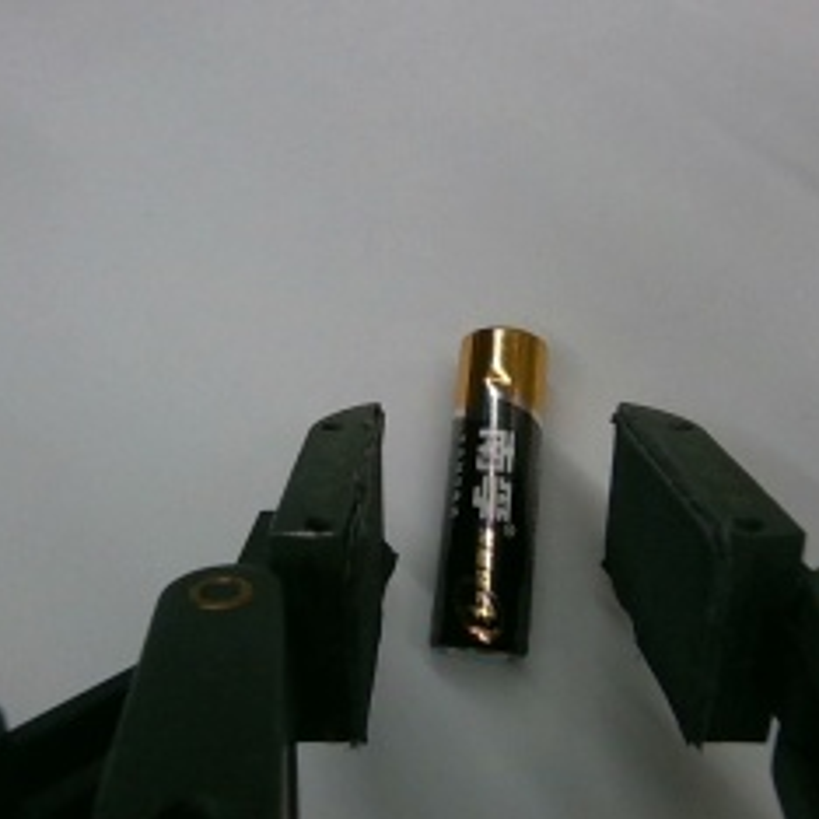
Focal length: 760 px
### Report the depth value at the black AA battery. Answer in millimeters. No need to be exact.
I'd estimate 112 mm.

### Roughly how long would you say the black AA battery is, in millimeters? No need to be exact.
50 mm or so.

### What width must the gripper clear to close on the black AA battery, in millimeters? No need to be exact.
It's about 13 mm across.

